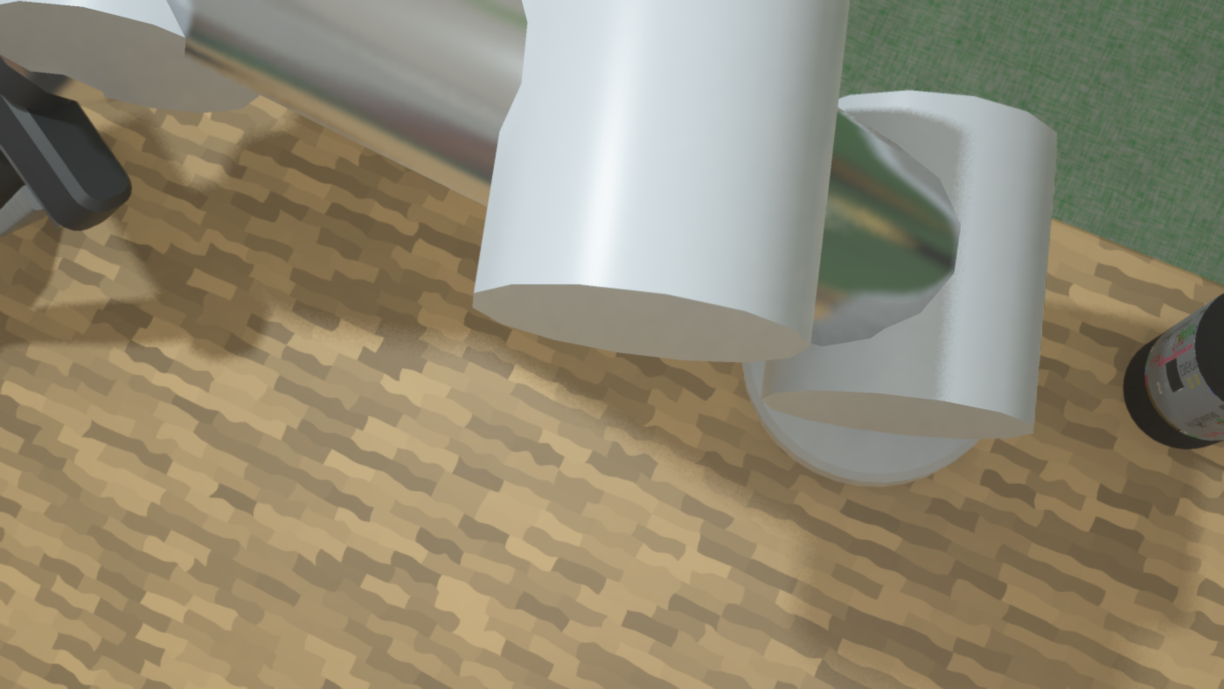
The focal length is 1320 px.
The camera depth at point [189, 389] is 73.5 centimetres.
The straight-line distance between point [663, 216] and point [469, 293] is 38.6 centimetres.
The camera is separated from point [469, 293] by 72.8 centimetres.
The estimated depth of point [663, 216] from the camera is 35.4 centimetres.
